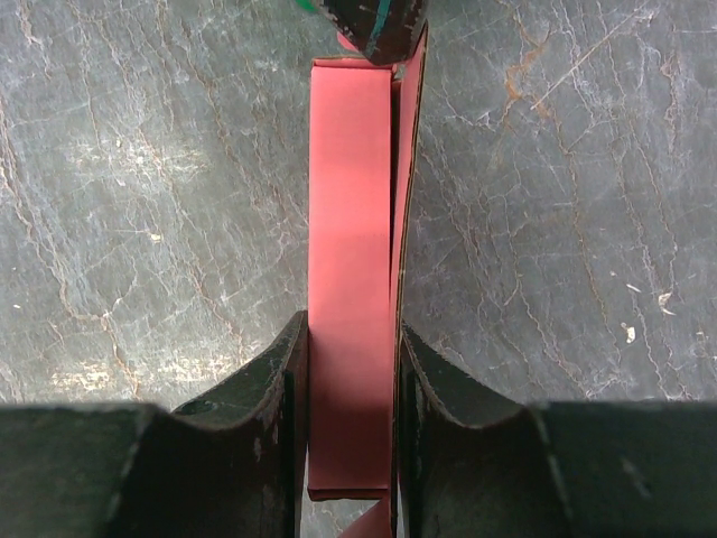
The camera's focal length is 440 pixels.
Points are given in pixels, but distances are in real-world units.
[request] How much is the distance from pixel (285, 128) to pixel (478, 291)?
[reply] 11.9 centimeters.
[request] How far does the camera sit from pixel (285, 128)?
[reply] 20.2 centimeters.
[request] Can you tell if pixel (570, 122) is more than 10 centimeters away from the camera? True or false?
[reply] True.
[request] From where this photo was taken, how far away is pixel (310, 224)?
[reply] 12.5 centimeters.
